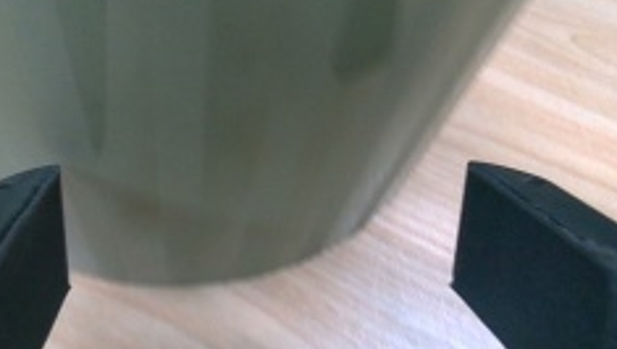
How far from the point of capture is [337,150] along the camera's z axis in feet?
0.368

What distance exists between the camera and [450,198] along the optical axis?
17.1cm

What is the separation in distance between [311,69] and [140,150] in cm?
3.2

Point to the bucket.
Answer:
[179, 32]

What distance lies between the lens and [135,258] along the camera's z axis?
126 millimetres

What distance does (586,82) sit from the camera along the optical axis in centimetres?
21.3

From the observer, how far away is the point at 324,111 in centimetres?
9.9

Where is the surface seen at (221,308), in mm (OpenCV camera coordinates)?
(-21, 32, 138)

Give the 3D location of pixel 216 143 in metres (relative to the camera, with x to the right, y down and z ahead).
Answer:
(-0.016, -0.005, 0.096)

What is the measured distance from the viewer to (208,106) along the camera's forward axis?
0.089 m

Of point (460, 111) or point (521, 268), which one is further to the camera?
point (460, 111)

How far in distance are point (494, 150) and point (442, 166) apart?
19 mm

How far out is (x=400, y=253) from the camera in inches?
6.16

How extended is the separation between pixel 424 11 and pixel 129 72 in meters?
0.046

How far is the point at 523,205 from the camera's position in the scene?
88mm

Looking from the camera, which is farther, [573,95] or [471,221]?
[573,95]

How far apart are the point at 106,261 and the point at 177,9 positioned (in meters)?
0.075
